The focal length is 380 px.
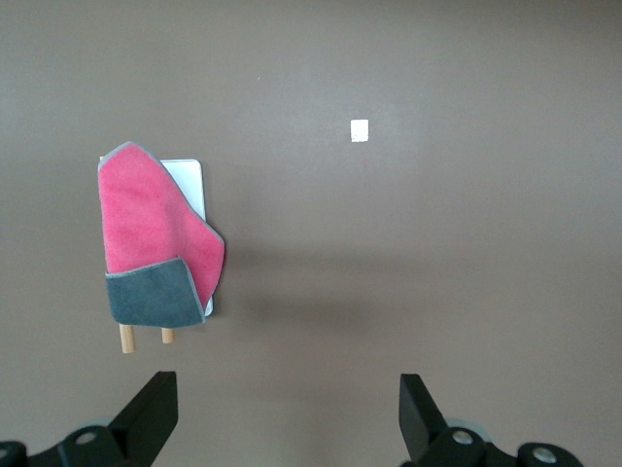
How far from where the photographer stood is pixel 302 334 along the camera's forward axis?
0.59 meters

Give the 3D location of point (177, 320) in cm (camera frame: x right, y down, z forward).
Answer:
(-17.8, 10.8, 48.9)

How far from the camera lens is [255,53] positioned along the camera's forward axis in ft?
1.74

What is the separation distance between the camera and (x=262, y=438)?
24.59 inches

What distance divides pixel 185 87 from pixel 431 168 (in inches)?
14.83

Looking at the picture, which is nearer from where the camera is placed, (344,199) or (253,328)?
(344,199)

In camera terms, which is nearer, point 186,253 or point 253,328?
point 186,253

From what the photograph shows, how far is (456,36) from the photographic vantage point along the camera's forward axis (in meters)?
0.52

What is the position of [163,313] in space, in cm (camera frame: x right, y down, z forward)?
(-19.2, 9.7, 47.8)

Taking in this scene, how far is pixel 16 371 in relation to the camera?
619 mm

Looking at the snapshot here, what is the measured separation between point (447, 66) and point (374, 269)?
1.007 ft

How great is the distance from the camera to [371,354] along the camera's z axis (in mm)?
596

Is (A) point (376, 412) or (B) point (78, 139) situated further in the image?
(A) point (376, 412)

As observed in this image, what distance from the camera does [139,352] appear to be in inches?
23.94

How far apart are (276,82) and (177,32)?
156mm

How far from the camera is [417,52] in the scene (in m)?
0.52

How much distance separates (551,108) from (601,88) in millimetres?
71

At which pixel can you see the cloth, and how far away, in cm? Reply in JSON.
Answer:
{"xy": [151, 218], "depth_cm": 46.2}
